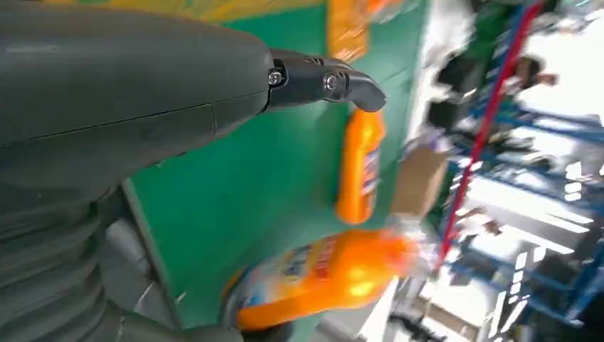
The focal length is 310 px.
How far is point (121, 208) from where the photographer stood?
0.992 feet

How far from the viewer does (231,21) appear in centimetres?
32.5

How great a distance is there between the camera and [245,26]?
0.343 metres
